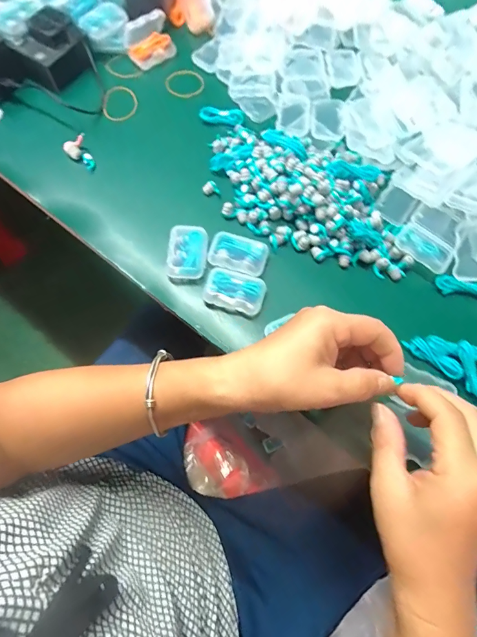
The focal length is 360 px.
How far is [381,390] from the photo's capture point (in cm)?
24.6

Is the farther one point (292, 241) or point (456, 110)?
point (456, 110)

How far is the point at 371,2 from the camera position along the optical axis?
1.476 ft

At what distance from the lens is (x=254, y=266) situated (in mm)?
351

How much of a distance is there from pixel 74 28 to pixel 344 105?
31.5 centimetres

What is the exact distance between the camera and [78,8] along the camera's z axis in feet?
1.385

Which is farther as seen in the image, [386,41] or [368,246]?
[386,41]

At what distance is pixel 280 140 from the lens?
15.07 inches

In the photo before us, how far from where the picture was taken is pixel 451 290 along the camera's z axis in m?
0.351

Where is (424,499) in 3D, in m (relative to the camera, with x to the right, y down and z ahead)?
(0.104, 0.101, 0.203)

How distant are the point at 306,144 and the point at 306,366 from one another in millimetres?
276

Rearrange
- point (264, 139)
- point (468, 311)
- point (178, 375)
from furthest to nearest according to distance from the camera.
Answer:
point (264, 139) → point (468, 311) → point (178, 375)

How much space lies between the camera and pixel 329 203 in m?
0.345

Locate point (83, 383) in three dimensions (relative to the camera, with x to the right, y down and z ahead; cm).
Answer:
(-11.3, 4.8, 26.6)

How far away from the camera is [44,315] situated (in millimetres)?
1177

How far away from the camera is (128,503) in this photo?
0.342 meters

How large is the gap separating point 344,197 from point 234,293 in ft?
0.482

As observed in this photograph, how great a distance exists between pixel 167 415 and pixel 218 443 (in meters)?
0.311

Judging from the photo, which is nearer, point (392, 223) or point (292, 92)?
point (392, 223)

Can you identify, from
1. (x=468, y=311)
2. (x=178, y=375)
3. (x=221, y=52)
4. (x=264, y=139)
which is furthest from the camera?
(x=221, y=52)

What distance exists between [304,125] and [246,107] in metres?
0.076

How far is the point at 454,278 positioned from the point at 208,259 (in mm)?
235

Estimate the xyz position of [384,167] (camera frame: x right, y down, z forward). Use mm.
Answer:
(154, -158, 382)
